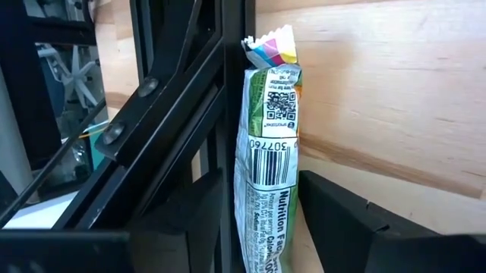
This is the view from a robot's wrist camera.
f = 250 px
(1) Please say whether the black frame rail at (x=183, y=114) lies to the right of the robot's hand. Reply YES or NO.
Solution: NO
(2) How much higher or lower than the tool line is the granola bar at (x=267, y=152), as seen by the wrist camera, in inches?
Solution: 0.8in up
(3) Depth to the granola bar at (x=267, y=152), please. I need it in inches.
Solution: 3.5in
